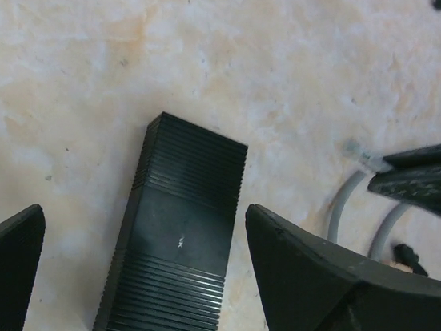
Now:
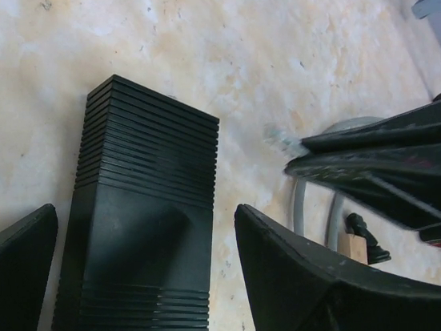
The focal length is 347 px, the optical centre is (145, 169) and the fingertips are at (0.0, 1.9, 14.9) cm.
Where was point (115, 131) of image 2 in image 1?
[161, 151]
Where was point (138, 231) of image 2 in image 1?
[169, 222]
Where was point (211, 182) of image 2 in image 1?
[235, 194]
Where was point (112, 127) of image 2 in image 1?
[158, 148]
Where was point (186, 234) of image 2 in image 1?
[207, 230]
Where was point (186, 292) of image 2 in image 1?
[205, 273]
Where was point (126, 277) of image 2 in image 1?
[157, 253]
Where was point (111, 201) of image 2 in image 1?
[152, 199]
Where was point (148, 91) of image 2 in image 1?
[189, 124]
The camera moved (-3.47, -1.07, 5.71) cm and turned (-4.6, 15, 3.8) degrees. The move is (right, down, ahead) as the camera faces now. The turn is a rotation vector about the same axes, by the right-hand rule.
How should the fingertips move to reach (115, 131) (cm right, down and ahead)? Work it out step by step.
Same point in image 1: (161, 151)
Lens distortion: small
Corrected for the turn = (161, 151) rotated by (4.6, -15, -3.8) degrees = (67, 124)
Parallax in x = 67 - 115 = -48 px
Pixels from centre = 67 - 145 = -78 px
Depth = (focal length * move right - pixels from centre * move ahead) / parallax = (347 * (-3.47) - (-78) * 5.71) / (-48) = (-1204.09 - (-445.38)) / (-48) = -758.71 / (-48) = 15.8 cm
Right of the camera = (x - centre x) * depth / focal length = (115 - 145) * 15.8 / 347 = -1.4 cm
Down from the camera = (y - centre y) * depth / focal length = (131 - 169) * 15.8 / 347 = -1.7 cm
Offset = (right, down, depth) - fingertips = (-1.4, -1.7, 15.8) - (0.0, 1.9, 14.9) = (-1.4, -3.6, 0.9) cm
Between the fingers? no
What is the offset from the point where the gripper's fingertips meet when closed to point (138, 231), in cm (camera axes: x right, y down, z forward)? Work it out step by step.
Same point in image 1: (169, 222)
Lens distortion: small
Corrected for the turn = (169, 222) rotated by (4.6, -15, -3.8) degrees = (80, 196)
Parallax in x = 80 - 138 = -58 px
Pixels from centre = 80 - 145 = -65 px
Depth = (focal length * move right - pixels from centre * move ahead) / parallax = (347 * (-3.47) - (-65) * 5.71) / (-58) = (-1204.09 - (-371.15)) / (-58) = -832.94 / (-58) = 14.4 cm
Right of the camera = (x - centre x) * depth / focal length = (138 - 145) * 14.4 / 347 = -0.3 cm
Down from the camera = (y - centre y) * depth / focal length = (231 - 169) * 14.4 / 347 = 2.6 cm
Offset = (right, down, depth) - fingertips = (-0.3, 2.6, 14.4) - (0.0, 1.9, 14.9) = (-0.3, 0.7, -0.5) cm
Between the fingers? yes
